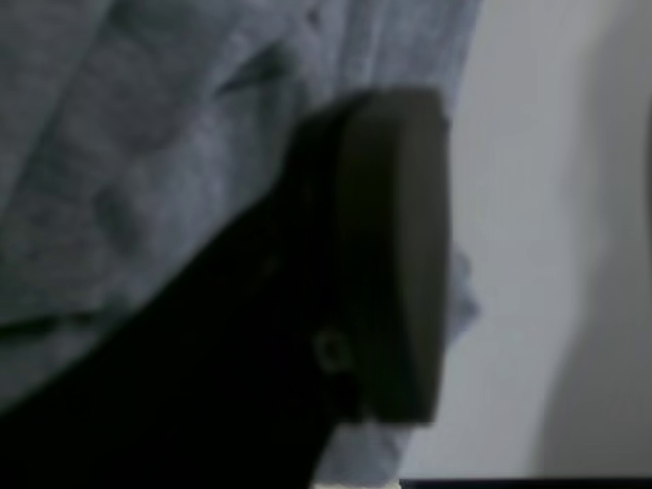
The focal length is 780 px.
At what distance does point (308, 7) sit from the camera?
0.187 m

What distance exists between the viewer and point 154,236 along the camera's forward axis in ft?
0.638

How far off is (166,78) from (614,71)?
0.115m

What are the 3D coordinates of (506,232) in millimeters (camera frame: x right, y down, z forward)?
(50, -3, 213)

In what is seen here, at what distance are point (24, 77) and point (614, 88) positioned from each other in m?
0.141

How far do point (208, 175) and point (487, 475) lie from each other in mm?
122

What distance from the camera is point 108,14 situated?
0.577 ft

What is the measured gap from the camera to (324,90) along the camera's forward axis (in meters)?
0.193

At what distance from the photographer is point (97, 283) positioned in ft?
0.636

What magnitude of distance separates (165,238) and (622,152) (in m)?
0.123

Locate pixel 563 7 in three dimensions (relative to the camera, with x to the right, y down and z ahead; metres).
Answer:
(0.062, -0.063, 0.196)

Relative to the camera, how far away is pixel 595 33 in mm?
200

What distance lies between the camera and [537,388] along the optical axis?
0.232 metres

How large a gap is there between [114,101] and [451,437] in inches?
5.02

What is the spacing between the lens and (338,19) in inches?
7.45

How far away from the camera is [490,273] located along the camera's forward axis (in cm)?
21.6

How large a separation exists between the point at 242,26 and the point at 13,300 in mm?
76

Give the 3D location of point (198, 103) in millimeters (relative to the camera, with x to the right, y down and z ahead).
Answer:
(-27, -32, 188)
